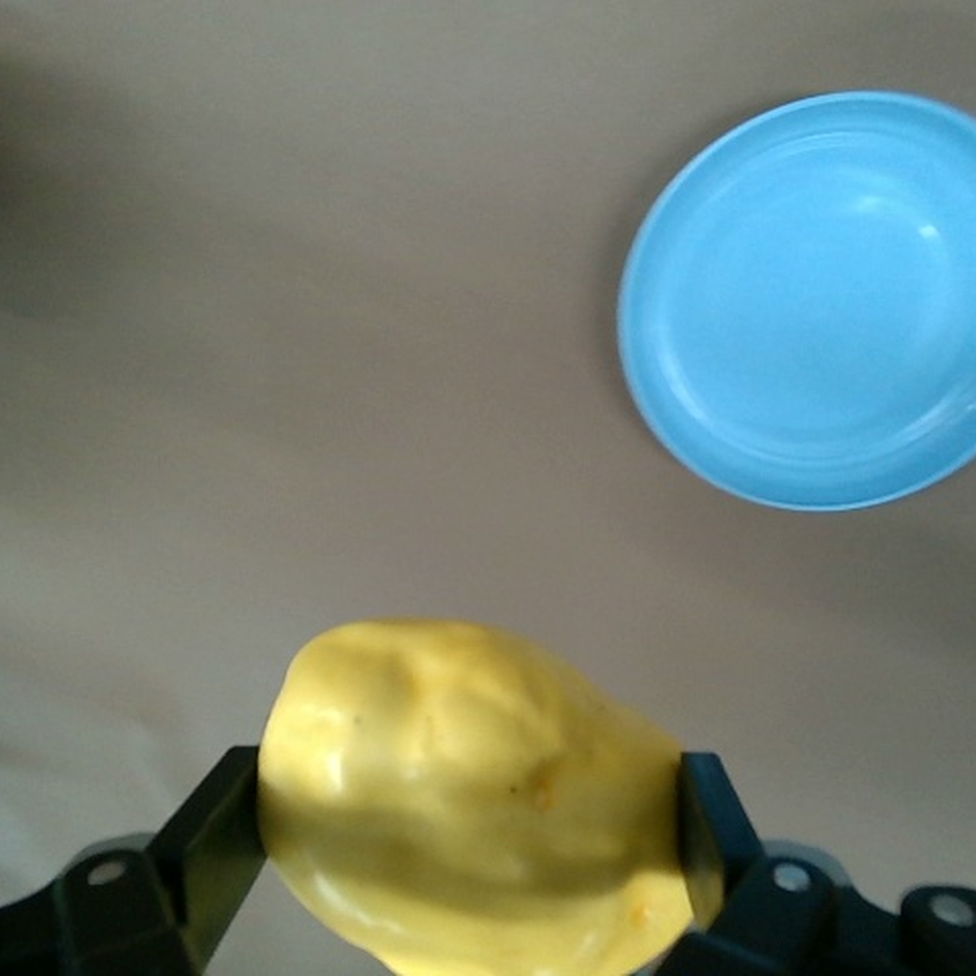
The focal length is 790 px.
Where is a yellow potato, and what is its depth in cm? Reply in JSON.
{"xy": [470, 812], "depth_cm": 12.6}
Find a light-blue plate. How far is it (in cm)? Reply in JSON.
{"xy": [844, 285], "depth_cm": 37.7}
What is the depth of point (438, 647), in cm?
14.3
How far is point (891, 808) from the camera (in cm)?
49.9
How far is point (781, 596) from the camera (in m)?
0.46
